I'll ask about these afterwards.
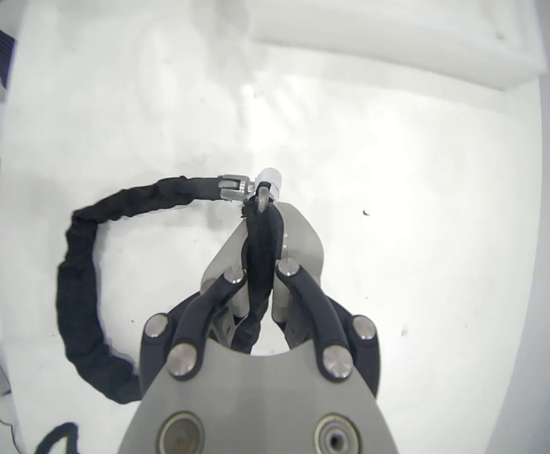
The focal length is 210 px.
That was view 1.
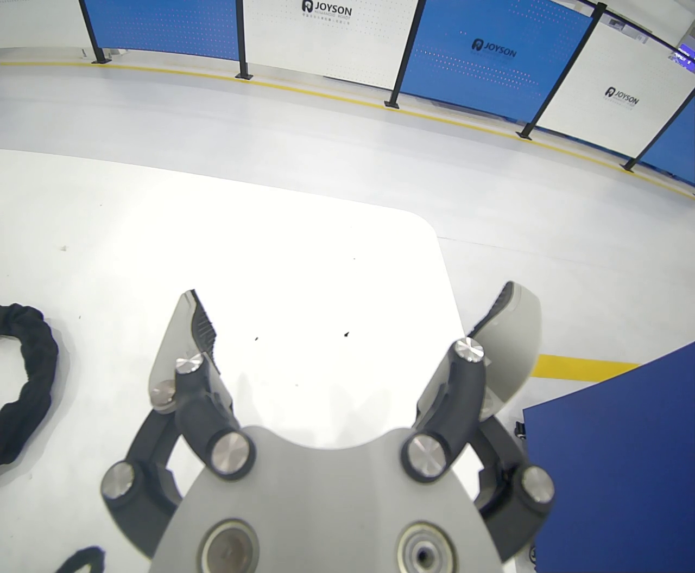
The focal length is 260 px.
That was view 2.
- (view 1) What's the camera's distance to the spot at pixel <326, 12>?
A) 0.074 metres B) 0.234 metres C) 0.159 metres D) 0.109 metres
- C
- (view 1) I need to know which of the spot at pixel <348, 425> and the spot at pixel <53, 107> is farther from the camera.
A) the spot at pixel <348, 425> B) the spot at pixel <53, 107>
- B
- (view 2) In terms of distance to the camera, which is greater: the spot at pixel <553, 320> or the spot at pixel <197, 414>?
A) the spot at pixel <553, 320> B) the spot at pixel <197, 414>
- A
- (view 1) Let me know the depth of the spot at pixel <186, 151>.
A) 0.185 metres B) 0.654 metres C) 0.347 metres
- A
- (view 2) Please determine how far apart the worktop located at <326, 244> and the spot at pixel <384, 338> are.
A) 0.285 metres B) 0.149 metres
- B
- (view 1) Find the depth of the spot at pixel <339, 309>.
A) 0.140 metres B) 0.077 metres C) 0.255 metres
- B
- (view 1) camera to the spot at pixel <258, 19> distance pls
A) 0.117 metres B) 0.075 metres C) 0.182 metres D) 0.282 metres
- C
